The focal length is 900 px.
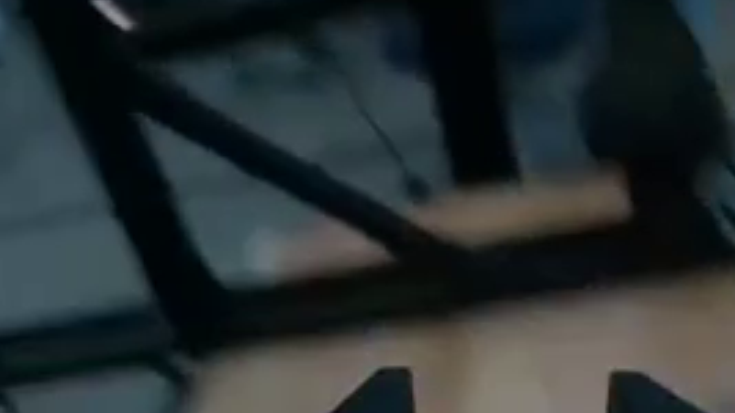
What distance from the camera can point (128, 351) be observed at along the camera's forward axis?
0.71 m

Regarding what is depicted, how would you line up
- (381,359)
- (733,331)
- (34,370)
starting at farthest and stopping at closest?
(34,370)
(381,359)
(733,331)

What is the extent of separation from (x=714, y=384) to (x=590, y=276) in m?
0.14

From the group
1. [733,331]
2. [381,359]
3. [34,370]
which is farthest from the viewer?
[34,370]

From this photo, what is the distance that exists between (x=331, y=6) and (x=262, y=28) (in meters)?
0.07

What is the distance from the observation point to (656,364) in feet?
1.80

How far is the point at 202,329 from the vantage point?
69.8 cm

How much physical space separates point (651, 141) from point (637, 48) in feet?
0.21

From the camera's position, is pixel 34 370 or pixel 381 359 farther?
pixel 34 370

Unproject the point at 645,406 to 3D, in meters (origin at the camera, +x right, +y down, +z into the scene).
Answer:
(0.029, 0.021, 0.090)

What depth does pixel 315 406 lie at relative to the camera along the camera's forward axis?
1.979ft

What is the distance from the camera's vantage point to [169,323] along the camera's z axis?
0.71 metres

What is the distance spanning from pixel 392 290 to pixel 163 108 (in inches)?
8.48

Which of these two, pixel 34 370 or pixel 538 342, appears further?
pixel 34 370

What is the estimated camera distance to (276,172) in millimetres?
626

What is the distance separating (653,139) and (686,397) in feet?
0.56

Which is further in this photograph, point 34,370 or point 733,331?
point 34,370

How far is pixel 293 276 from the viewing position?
0.74m

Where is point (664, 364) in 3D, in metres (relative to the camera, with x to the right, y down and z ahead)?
(0.187, 0.099, 0.545)

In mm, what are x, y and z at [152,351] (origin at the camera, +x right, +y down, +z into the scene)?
(-168, 115, 707)

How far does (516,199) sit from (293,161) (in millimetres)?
226

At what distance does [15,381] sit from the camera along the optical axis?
734 millimetres

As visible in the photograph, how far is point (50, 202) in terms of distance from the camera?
9.771 feet
